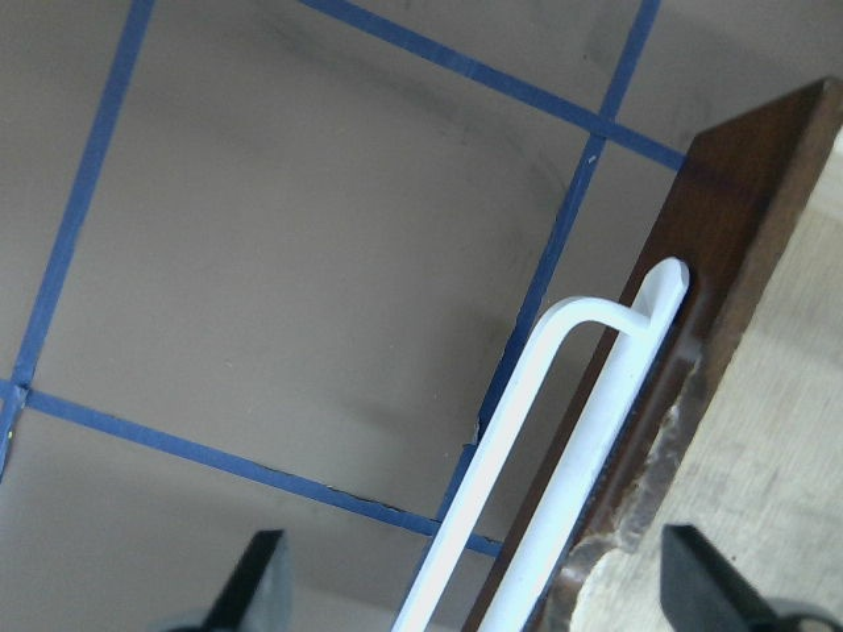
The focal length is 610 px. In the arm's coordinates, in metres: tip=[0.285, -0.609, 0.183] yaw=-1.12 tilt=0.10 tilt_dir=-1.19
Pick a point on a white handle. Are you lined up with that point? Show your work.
White handle: at (642, 323)
Spot straight below the gripper: (415, 390)
Offset right in the image ≈ 0.061 m
Offset up in the image ≈ 0.052 m
Image right, in the arm's axes = (cos(yaw), sin(yaw)) = (cos(-1.12), sin(-1.12)) = (0.436, -0.900)
Image up, in the arm's axes = (-sin(yaw), cos(yaw)) = (0.900, 0.436)
Move = offset right × image right + offset up × image up = 0.061 × (0.436, -0.900) + 0.052 × (0.900, 0.436) = (0.073, -0.032) m
Goal = tip + move = (0.285, -0.609) + (0.073, -0.032) = (0.358, -0.641) m
Length of the move = √(0.073² + (-0.032)²) = 0.080 m
Lined up (within 0.02 m)? 0.080 ≥ 0.02, so no
